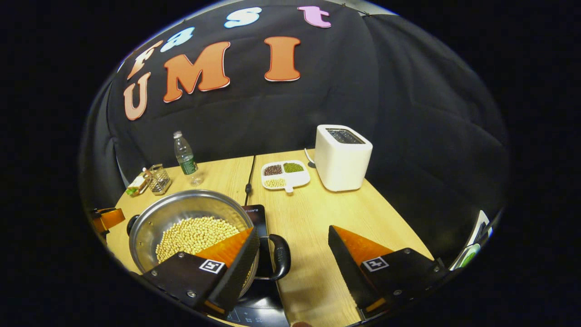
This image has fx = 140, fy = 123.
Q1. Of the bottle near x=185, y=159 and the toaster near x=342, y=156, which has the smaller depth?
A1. the toaster

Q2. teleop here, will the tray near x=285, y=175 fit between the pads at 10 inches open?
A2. yes

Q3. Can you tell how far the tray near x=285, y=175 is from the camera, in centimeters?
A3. around 47.5 centimeters

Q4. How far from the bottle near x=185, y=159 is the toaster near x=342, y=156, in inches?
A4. around 19.5 inches

